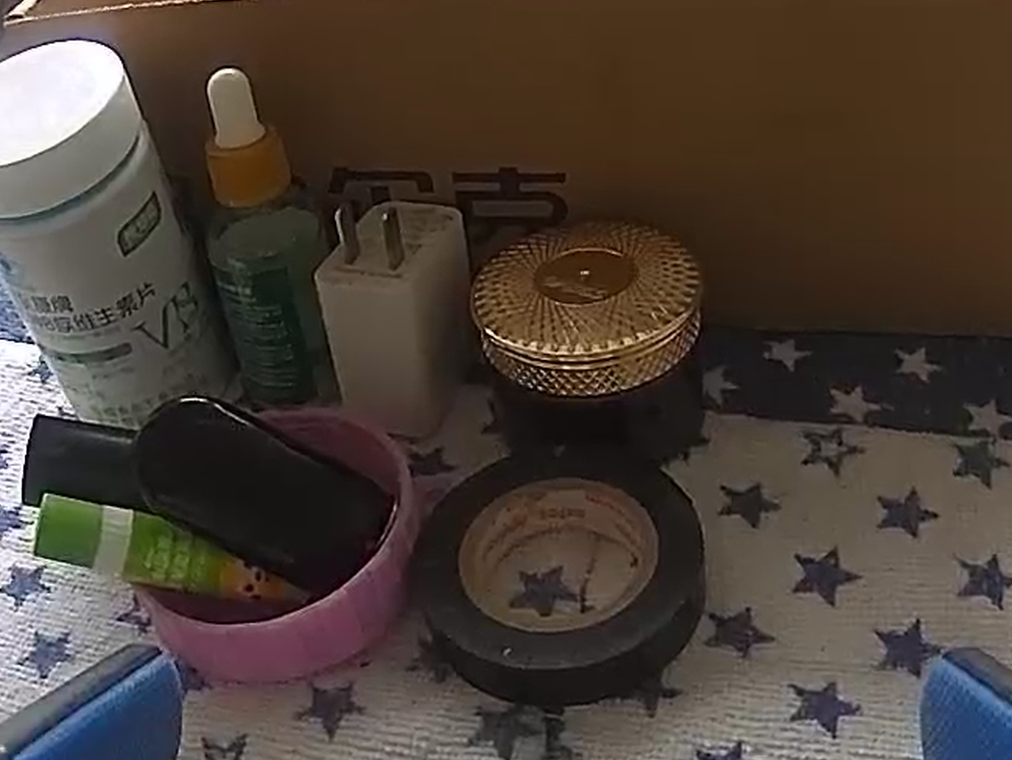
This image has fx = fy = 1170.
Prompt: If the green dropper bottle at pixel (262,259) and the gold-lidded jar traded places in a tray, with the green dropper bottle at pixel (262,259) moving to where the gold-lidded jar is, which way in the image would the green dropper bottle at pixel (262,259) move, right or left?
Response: right

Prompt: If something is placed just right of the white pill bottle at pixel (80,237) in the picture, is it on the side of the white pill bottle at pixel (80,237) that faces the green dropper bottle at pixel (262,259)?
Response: yes

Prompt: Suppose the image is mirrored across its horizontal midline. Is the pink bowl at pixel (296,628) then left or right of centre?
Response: left

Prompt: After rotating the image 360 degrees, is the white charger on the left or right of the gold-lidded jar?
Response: left

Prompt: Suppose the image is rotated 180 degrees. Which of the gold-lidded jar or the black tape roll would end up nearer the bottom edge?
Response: the gold-lidded jar

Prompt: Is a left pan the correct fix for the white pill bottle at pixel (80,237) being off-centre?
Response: yes

